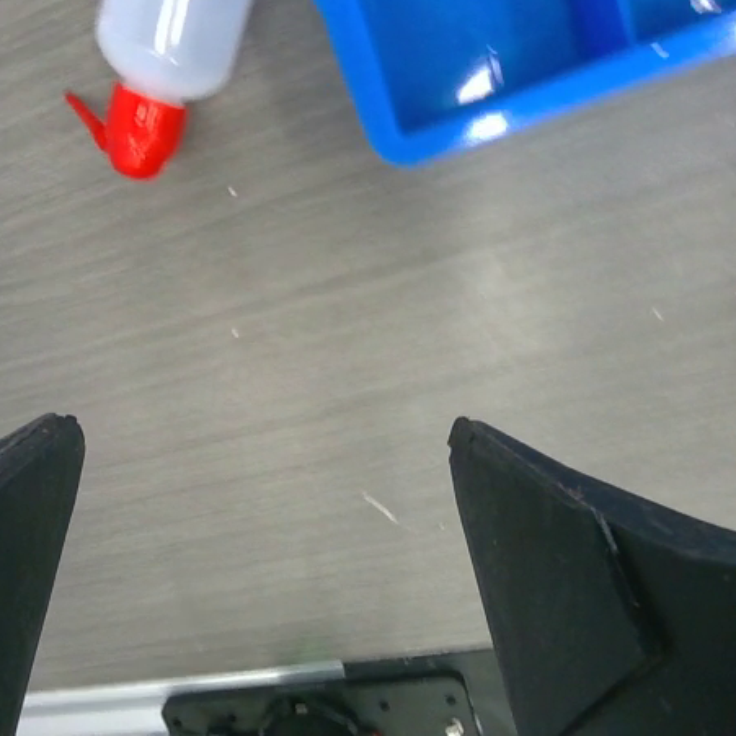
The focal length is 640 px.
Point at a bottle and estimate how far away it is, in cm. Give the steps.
Location: (173, 8)
Edges: (96, 32), (229, 75)
Size in pixels = sqrt((229 - 96)^2 + (75 - 32)^2) = 140 px
Physical size ≈ 5.7 cm
Distance from the camera = focal length * physical size / size in pixels = 640 * 5.7 / 140 = 26.1 cm
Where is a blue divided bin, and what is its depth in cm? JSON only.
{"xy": [464, 49], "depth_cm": 27.5}
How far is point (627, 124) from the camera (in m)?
0.27
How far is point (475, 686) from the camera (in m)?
0.38
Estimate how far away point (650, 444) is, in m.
0.31
